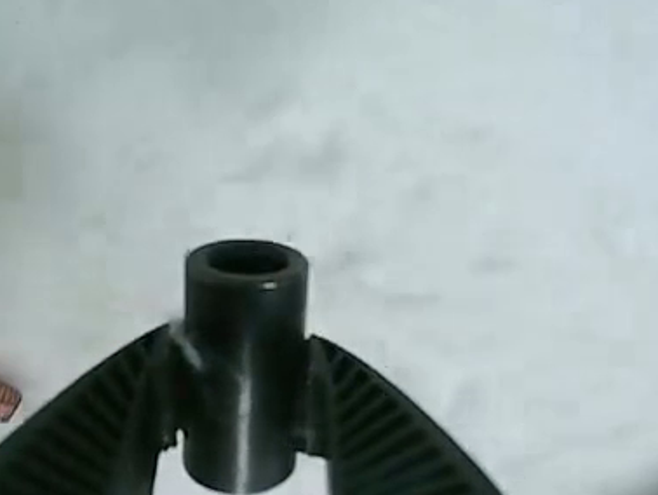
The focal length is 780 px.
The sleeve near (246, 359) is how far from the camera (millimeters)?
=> approximately 117 mm
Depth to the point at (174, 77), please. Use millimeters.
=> approximately 175 mm
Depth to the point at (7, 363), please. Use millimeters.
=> approximately 189 mm
